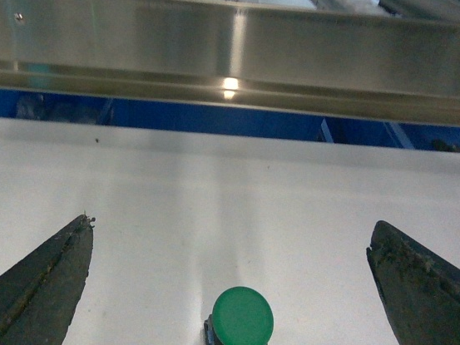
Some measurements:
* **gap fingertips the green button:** 12.5 centimeters
